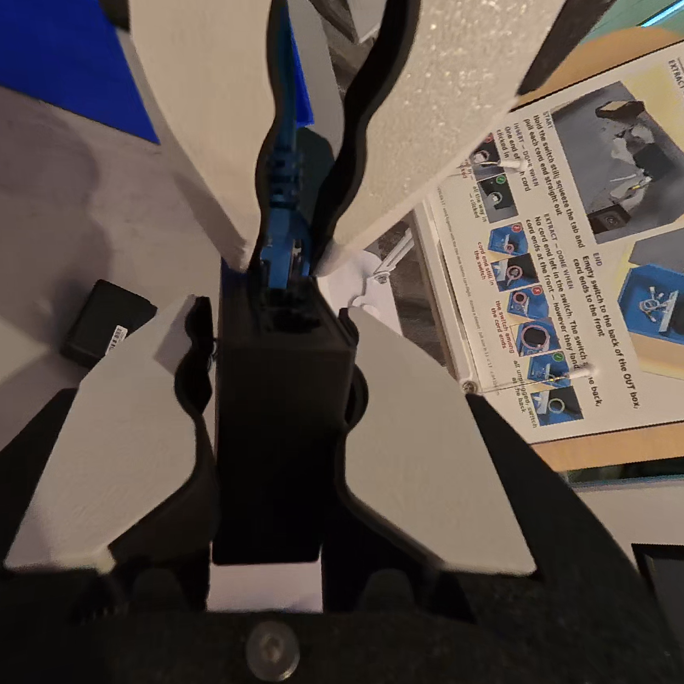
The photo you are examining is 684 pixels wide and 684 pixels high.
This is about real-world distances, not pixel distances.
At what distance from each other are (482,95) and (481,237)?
0.347m

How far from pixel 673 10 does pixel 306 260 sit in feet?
19.729

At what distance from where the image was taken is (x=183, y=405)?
8.3 centimetres

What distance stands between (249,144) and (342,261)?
0.125 ft

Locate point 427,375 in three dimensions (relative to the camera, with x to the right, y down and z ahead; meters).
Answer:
(0.017, 0.007, 0.101)

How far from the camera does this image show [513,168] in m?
0.414

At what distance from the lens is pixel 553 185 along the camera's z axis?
15.95 inches

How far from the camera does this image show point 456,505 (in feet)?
0.238

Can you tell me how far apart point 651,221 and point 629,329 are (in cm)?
8.6

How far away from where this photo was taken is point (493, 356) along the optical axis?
396mm

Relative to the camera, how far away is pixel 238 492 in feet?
0.282

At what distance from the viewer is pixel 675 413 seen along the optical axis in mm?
368

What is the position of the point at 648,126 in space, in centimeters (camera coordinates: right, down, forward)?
(23.4, -17.0, 39.2)

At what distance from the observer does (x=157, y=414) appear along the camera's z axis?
0.261 ft

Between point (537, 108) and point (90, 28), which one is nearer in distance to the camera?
point (90, 28)

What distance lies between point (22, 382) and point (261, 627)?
0.252 metres

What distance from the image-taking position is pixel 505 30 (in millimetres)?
74

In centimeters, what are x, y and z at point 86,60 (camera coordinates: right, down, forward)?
(-16.5, -18.0, 25.9)

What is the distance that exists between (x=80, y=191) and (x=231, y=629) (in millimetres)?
332
